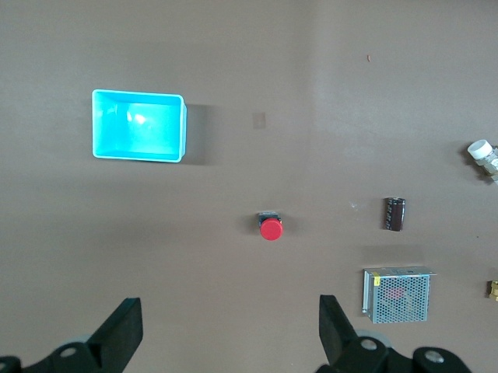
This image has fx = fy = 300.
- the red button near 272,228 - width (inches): 1.5
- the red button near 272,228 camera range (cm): 52.3
